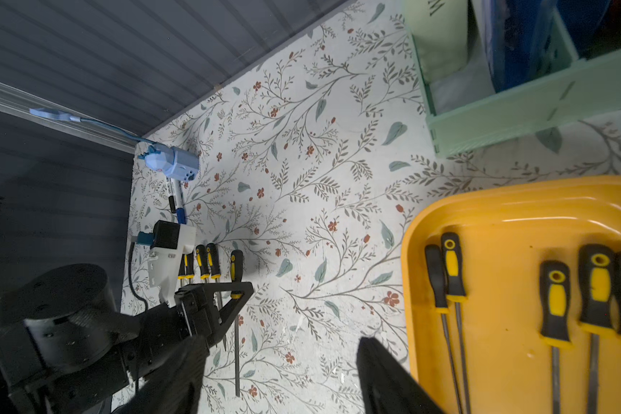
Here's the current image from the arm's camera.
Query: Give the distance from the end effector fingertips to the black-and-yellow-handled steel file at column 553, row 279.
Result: 23.9 centimeters in a straight line.
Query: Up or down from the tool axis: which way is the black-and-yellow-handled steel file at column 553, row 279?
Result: Move down.
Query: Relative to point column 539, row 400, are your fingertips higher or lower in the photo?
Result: The fingertips are higher in the photo.
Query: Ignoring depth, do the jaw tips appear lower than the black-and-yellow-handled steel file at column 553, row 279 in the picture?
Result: Yes.
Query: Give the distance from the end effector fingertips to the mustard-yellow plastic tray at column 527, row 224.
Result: 25.4 centimeters in a straight line.
